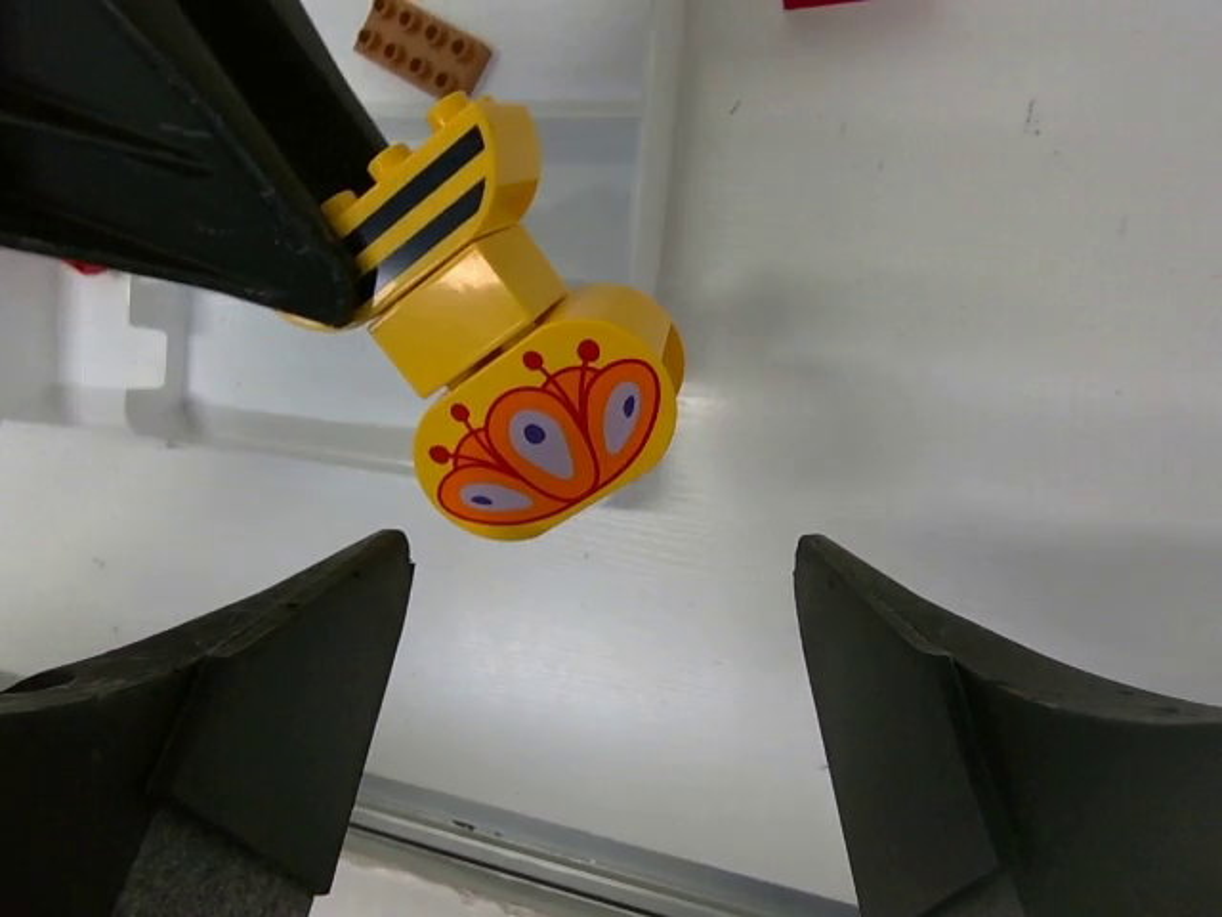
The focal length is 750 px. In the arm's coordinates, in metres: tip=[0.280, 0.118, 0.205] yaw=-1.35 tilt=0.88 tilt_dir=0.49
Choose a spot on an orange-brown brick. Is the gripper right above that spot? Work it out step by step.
Orange-brown brick: pixel (417, 46)
Where the gripper would land: (750, 484)
Error right in the image ≈ -0.151 m
Error up in the image ≈ 0.203 m
Image right, in the arm's axes = (cos(yaw), sin(yaw)) = (cos(-1.35), sin(-1.35)) = (0.219, -0.976)
Image up, in the arm's axes = (-sin(yaw), cos(yaw)) = (0.976, 0.219)
Move = error right × image right + error up × image up = -0.151 × (0.219, -0.976) + 0.203 × (0.976, 0.219) = (0.165, 0.192) m
Target = tip + move = (0.280, 0.118) + (0.165, 0.192) = (0.445, 0.310) m
Length of the move = √(0.165² + 0.192²) = 0.253 m
Lined up (within 0.02 m)? 0.253 ≥ 0.02, so no
